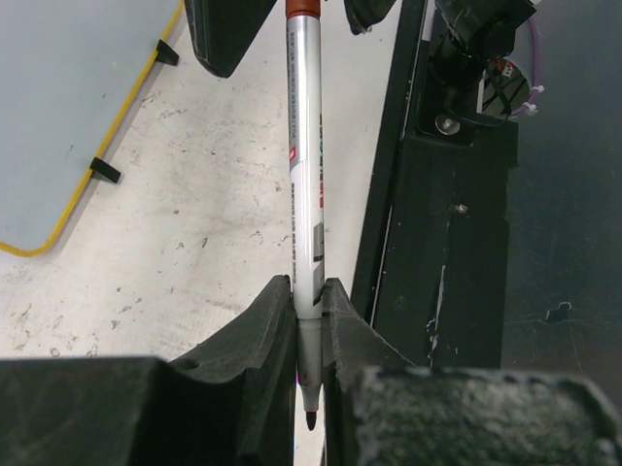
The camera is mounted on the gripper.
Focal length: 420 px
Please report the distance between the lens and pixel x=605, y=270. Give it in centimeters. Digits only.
45.7

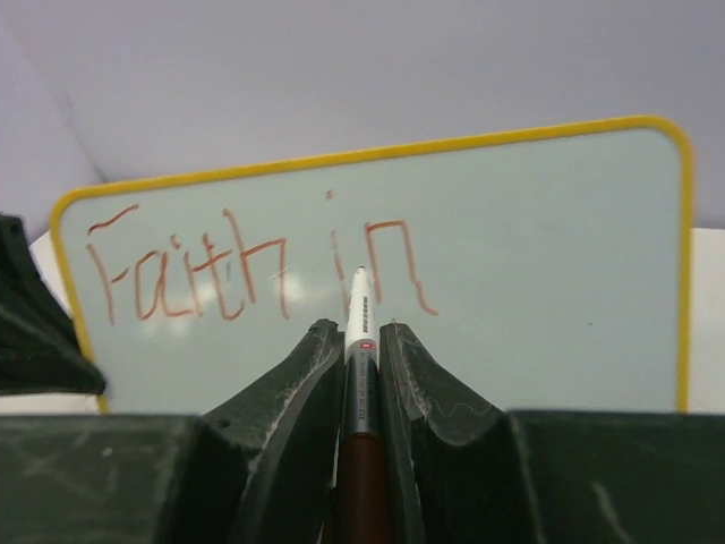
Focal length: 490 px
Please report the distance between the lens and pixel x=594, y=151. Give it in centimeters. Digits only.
23.8

